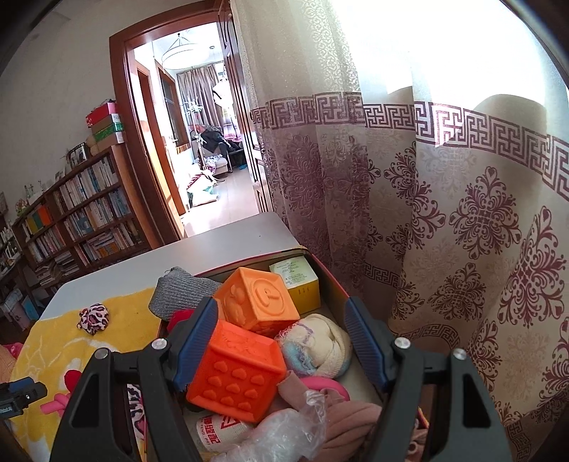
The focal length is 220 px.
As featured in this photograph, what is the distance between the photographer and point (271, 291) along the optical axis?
19.3 centimetres

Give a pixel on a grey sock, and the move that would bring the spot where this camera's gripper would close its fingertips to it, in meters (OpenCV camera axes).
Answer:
(178, 296), offset (-0.097, 0.015, 0.057)

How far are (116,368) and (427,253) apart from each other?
0.33m

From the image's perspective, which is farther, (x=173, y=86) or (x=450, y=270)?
(x=173, y=86)

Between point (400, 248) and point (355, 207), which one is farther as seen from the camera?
point (400, 248)

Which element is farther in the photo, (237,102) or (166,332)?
(237,102)

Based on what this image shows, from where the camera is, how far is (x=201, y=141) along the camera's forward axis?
348.9cm

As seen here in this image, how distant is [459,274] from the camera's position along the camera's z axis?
0.27 m

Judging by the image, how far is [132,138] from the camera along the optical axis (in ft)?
3.89

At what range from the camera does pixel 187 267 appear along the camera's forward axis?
0.39 meters

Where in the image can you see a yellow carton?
(299, 280)

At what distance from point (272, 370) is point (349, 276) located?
326 millimetres

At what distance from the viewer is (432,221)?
227mm

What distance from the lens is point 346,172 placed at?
31.1 cm

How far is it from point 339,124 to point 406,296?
0.29 m

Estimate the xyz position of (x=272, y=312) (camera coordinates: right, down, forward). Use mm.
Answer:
(-7, 59, 175)

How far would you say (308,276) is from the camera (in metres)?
0.23

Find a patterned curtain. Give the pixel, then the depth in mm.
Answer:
(444, 213), 215 mm

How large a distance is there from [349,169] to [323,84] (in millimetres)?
135

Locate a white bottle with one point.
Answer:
[220,428]

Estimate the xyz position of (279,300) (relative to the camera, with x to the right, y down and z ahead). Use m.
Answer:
(0.000, 0.053, 0.193)
